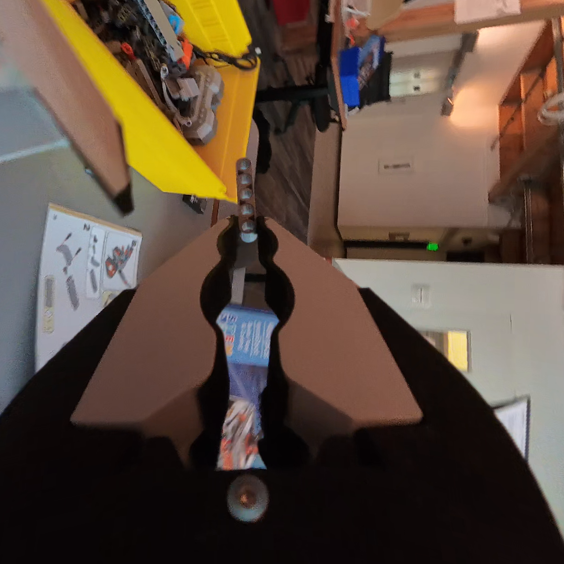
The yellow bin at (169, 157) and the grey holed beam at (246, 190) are 222 mm apart.
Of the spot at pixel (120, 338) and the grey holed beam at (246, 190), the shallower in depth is the spot at pixel (120, 338).
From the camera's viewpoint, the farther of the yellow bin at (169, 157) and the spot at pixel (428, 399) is the yellow bin at (169, 157).
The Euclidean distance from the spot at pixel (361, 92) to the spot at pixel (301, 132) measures 1953 mm.
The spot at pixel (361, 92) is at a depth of 2382 mm.
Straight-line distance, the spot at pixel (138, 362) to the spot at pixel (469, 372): 4807 mm.
